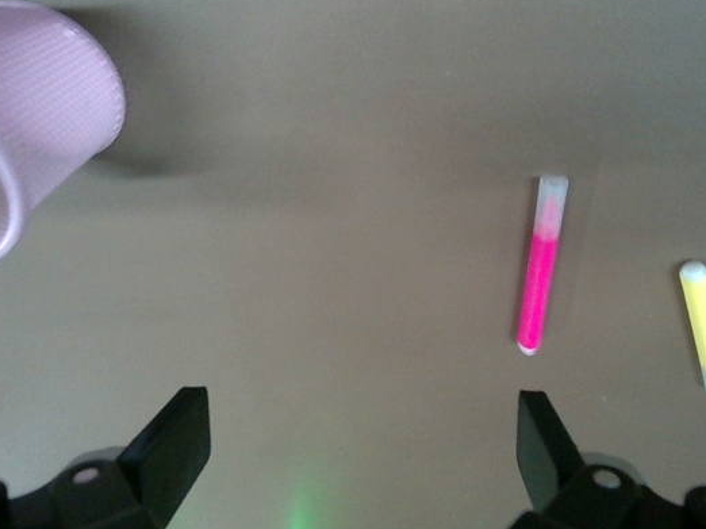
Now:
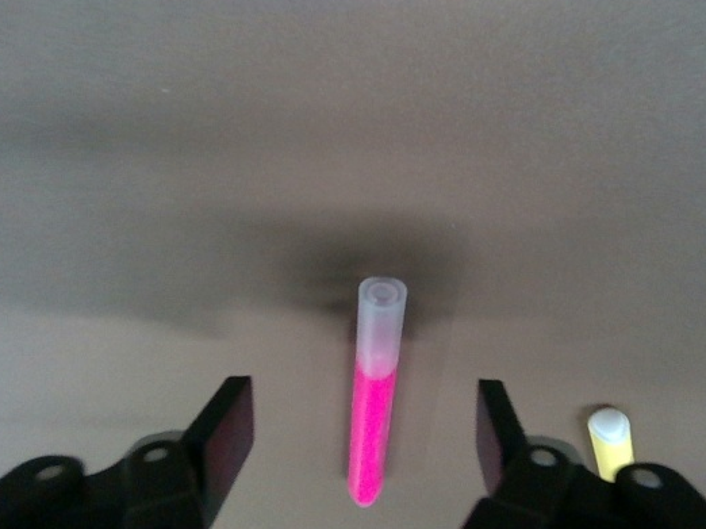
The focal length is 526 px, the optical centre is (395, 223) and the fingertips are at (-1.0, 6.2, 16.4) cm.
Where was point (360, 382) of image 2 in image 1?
[537, 244]
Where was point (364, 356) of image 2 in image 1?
[540, 225]
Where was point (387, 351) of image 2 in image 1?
[555, 220]
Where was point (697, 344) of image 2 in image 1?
out of view
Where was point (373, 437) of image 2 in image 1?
[541, 289]
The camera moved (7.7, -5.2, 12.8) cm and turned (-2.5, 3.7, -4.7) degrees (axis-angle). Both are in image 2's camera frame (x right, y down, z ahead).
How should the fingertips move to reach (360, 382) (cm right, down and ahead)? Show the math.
Same point in image 1: (537, 244)
Lens distortion: small
Corrected for the turn = (537, 244) rotated by (2.5, -3.7, 4.7) degrees = (500, 231)
Parallax in y = 231 - 382 = -151 px
Pixels from centre = 231 - 223 = 8 px
Depth = (focal length · move down - pixels from centre · move ahead) / parallax = (526 · (-5.2) - 8 · 12.8) / (-151) = (-2735.2 - 102.4) / (-151) = -2837.6 / (-151) = 18.8 cm
Right of the camera = (x - centre x) · depth / focal length = (360 - 395) · 18.8 / 526 = -1.3 cm
Down from the camera = (y - centre y) · depth / focal length = (382 - 223) · 18.8 / 526 = 5.7 cm
From the fingertips = (right, down, depth) - fingertips = (-1.3, 5.7, 18.8) - (-1.0, 6.2, 16.4) = (-0.3, -0.5, 2.4) cm
Between the fingers? no
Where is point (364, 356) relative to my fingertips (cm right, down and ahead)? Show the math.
Same point in image 1: (540, 225)
Lens distortion: small
Corrected for the turn = (540, 225) rotated by (2.5, -3.7, 4.7) degrees = (504, 213)
Parallax in y = 213 - 356 = -143 px
Pixels from centre = 213 - 223 = -10 px
Depth = (focal length · move down - pixels from centre · move ahead) / parallax = (526 · (-5.2) - (-10) · 12.8) / (-143) = (-2735.2 - (-128)) / (-143) = -2607.2 / (-143) = 18.2 cm
Right of the camera = (x - centre x) · depth / focal length = (364 - 395) · 18.2 / 526 = -1.1 cm
Down from the camera = (y - centre y) · depth / focal length = (356 - 223) · 18.2 / 526 = 4.6 cm
From the fingertips = (right, down, depth) - fingertips = (-1.1, 4.6, 18.2) - (-1.0, 6.2, 16.4) = (-0.1, -1.6, 1.8) cm
Between the fingers? no
